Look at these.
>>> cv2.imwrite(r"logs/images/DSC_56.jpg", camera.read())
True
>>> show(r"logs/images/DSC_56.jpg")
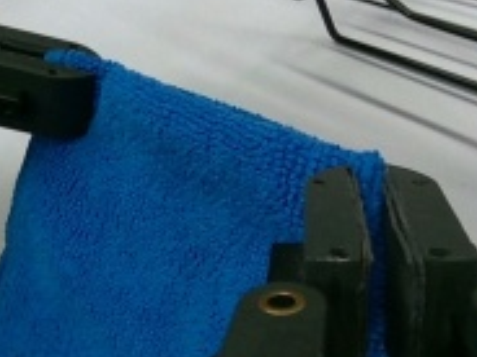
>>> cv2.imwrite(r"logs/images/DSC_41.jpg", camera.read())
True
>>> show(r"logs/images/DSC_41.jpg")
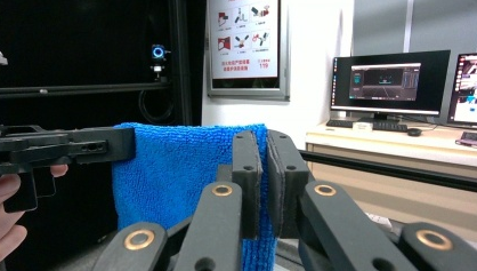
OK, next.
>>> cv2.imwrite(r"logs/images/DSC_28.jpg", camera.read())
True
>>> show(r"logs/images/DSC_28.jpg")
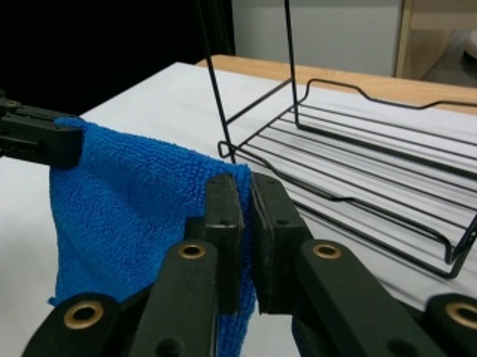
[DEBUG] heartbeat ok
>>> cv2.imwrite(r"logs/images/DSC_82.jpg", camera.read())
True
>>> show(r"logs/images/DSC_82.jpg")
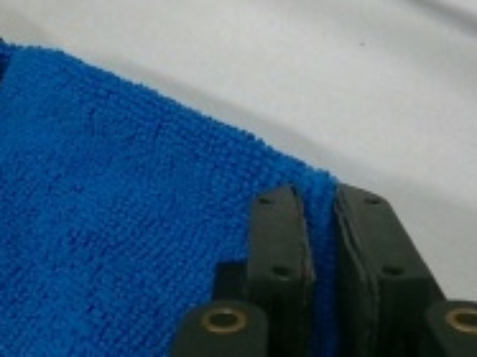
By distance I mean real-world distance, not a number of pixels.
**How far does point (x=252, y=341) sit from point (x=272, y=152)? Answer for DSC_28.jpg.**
8.1 in

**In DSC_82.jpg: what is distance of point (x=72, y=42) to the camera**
7.1 in

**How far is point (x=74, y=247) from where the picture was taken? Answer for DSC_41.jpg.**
55.0 in

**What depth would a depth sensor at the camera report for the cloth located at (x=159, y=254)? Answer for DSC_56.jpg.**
6.6 in

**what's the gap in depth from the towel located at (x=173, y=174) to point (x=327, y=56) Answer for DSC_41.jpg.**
56.8 in

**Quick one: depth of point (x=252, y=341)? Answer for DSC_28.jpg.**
8.3 in

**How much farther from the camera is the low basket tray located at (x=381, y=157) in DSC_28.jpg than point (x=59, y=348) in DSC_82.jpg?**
9.0 in

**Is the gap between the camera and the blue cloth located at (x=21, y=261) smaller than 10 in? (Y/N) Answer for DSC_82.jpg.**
Y

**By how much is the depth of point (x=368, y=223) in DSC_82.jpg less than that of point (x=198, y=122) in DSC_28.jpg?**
14.4 in

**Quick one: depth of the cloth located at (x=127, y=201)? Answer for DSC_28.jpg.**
6.3 in

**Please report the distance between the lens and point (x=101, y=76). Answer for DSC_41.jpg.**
50.1 in

